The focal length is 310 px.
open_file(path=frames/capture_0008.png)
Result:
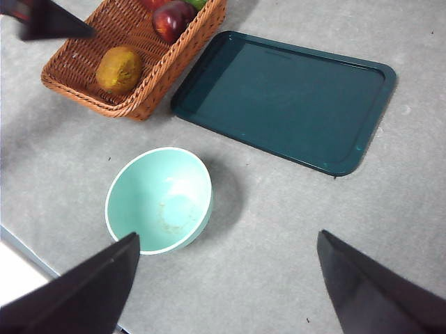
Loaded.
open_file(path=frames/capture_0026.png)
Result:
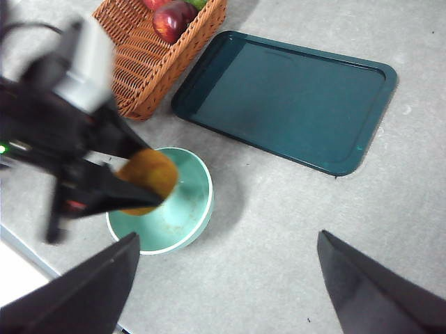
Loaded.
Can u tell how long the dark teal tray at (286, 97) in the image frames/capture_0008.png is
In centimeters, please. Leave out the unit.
27.1
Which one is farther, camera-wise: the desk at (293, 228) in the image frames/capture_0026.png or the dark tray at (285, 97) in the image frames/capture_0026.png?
dark tray
